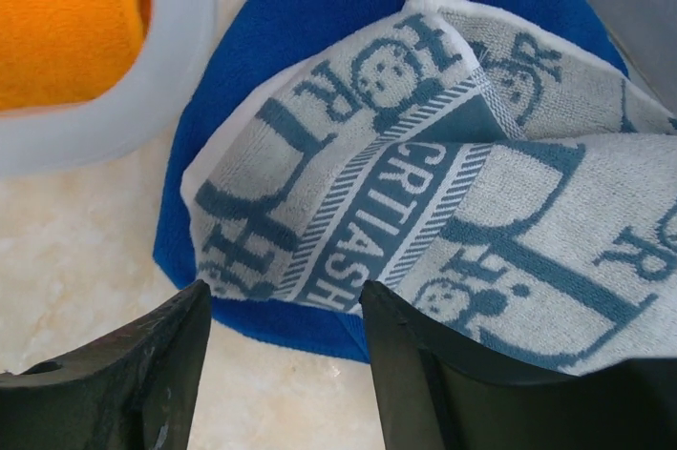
I'm aiming for the printed towel at (468, 191): left or right from here?
=> Easy: right.
If we only count the gripper's forward direction, how far is the printed towel at (468, 191) from the fingertips?
=> Roughly 2.8 centimetres ahead of the tips.
